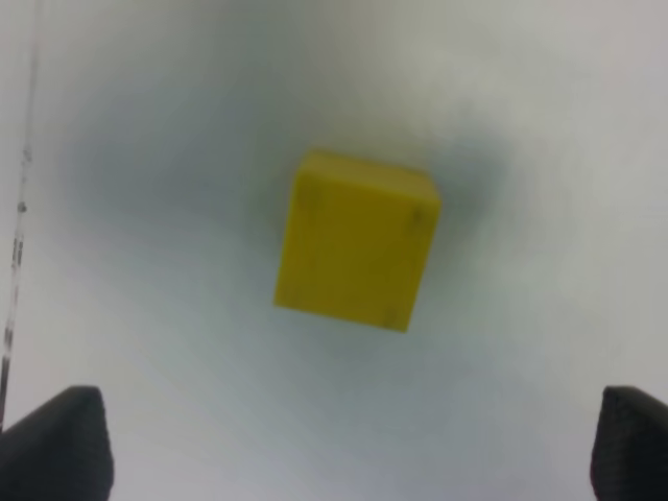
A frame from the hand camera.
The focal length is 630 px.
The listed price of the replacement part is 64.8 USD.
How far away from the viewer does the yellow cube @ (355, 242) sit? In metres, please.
Around 0.188m.
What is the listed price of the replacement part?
64.8 USD
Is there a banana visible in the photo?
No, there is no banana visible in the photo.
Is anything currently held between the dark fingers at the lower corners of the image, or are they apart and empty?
The dark fingers are apart and empty.
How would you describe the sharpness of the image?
Somewhat blurry and soft.
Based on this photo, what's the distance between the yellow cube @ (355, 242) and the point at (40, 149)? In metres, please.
Around 0.128m.
